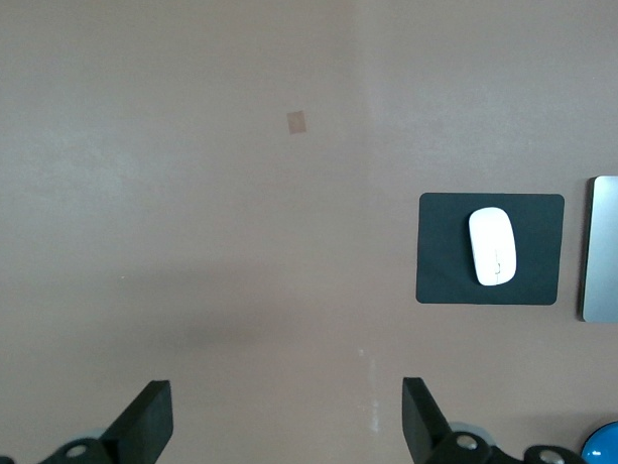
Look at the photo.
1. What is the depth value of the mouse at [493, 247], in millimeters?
approximately 539mm
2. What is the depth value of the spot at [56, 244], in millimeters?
approximately 590mm
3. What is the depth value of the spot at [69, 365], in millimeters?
approximately 609mm
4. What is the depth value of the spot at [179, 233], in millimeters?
approximately 581mm
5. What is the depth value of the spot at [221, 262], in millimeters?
approximately 582mm
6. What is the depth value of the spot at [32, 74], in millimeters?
approximately 565mm
